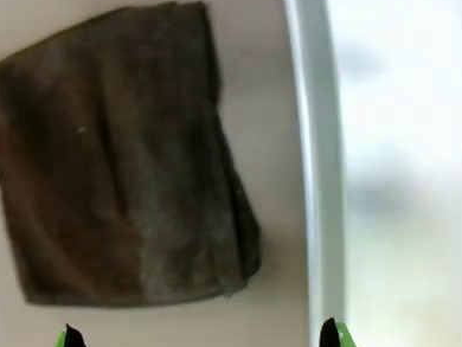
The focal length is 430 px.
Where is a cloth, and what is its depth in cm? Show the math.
Position in the image: (115, 152)
Edge pixels: (82, 22), (151, 306)
Span in pixels = √((151 − 82)² + (306 − 22)²) = 292 px
Physical span ≈ 17.1 cm
Distance from the camera = focal length × physical span ÷ span in pixels = 430 × 17.1 ÷ 292 = 25.2 cm
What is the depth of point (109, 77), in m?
0.224
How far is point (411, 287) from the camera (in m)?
0.202
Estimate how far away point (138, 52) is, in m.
0.215
